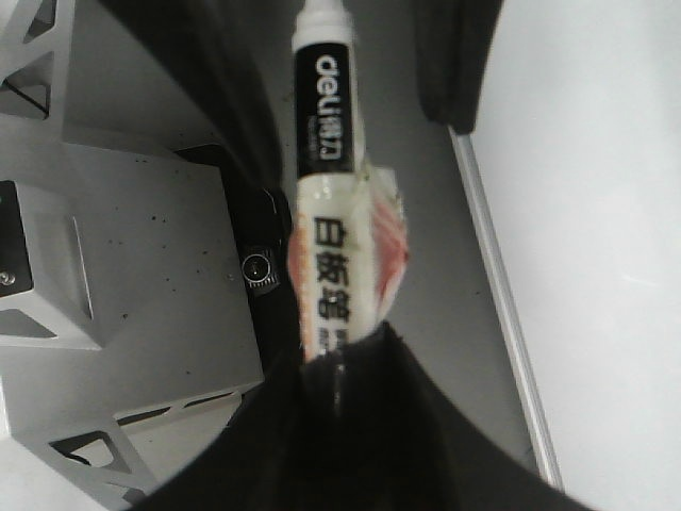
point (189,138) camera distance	110.7 centimetres
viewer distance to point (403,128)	111.5 centimetres
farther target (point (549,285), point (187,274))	Point (187,274)
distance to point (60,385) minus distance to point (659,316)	16.7 centimetres
